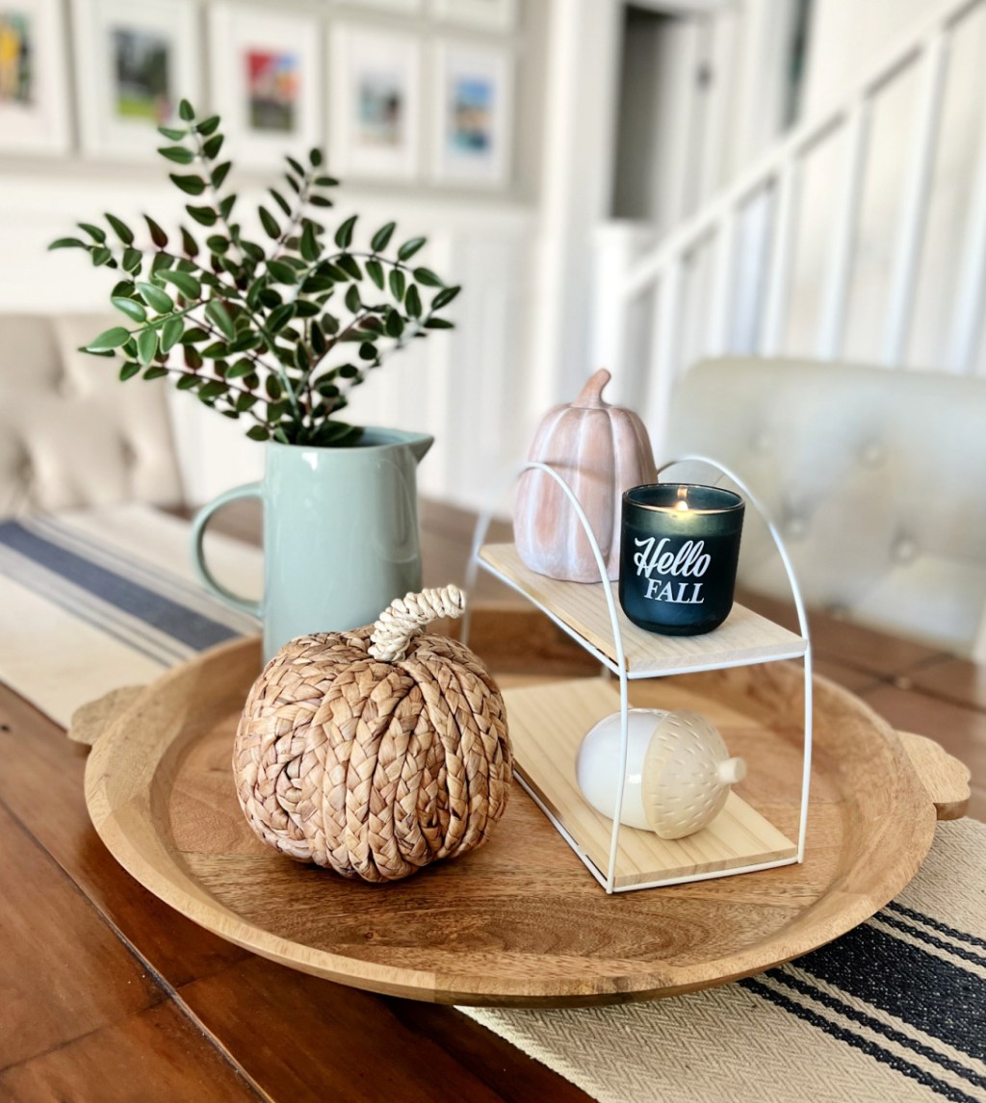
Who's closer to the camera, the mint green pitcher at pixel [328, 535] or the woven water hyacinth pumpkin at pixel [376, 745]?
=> woven water hyacinth pumpkin
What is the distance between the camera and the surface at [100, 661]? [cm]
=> 117.9
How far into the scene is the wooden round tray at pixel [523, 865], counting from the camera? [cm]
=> 85.4
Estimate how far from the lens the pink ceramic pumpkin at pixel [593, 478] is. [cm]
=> 91.6
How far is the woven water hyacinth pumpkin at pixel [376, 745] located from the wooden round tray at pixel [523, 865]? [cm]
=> 12.7
